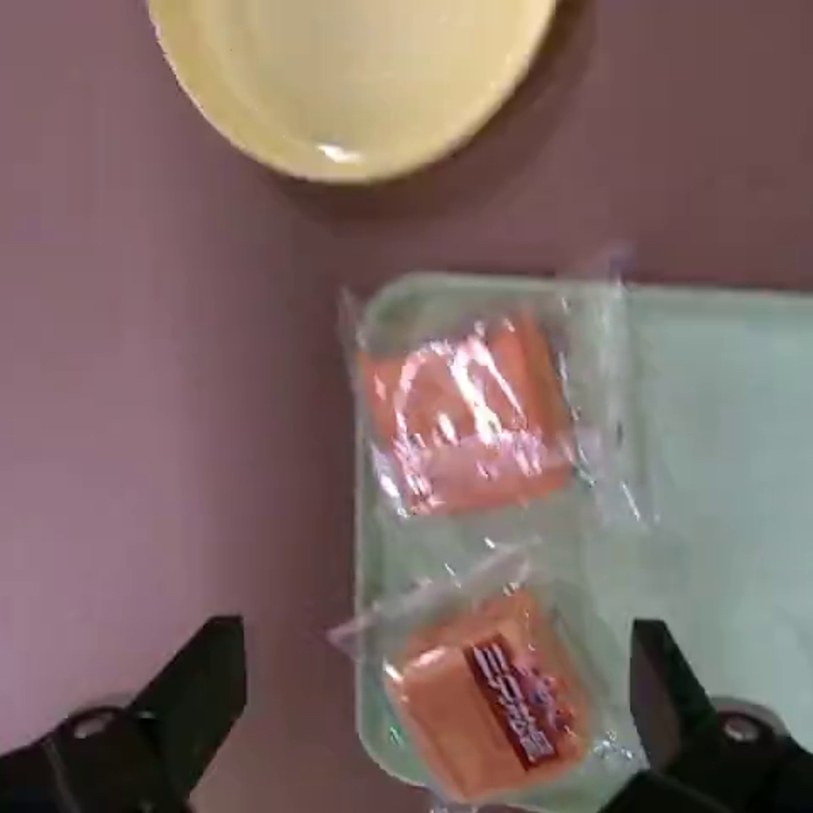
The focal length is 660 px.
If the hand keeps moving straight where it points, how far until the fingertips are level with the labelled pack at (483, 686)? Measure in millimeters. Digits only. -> 113
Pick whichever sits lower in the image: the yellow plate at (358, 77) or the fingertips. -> The fingertips
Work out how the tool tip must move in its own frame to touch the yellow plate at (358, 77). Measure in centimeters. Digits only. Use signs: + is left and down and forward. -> +4.7, -18.2, +15.5
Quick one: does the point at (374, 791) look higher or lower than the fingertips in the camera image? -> Lower
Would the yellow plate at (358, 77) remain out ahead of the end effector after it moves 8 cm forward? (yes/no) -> Yes
